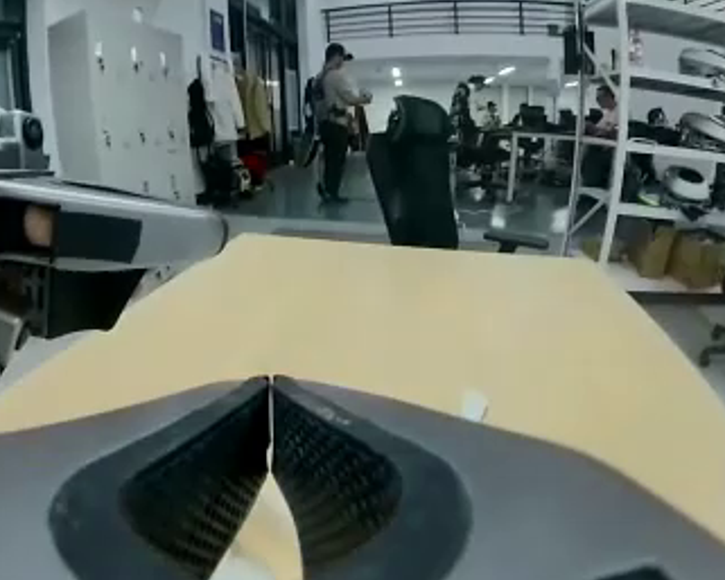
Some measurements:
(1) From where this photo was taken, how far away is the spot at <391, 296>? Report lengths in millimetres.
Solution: 690 mm or so.
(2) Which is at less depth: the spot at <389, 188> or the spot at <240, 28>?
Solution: The spot at <389, 188> is closer.
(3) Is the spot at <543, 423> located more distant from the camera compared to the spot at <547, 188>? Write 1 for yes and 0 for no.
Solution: 0
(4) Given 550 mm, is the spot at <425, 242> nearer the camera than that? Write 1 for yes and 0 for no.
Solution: 0
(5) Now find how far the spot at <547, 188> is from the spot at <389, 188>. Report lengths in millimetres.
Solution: 4079 mm
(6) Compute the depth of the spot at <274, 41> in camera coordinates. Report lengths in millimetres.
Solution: Close to 3614 mm.
